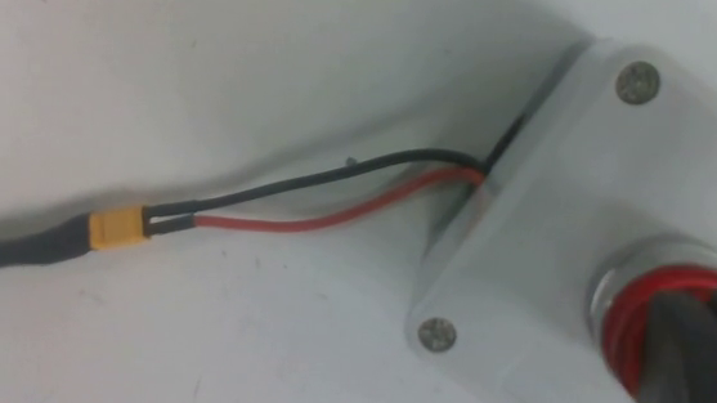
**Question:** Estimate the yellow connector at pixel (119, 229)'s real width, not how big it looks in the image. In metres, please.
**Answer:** 0.010 metres or so.

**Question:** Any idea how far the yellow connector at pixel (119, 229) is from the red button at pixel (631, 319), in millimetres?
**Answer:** 148 millimetres

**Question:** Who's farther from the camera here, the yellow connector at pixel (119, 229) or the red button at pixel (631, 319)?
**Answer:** It would be the yellow connector.

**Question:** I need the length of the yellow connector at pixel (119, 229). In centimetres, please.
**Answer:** Looks like 1.6 centimetres.

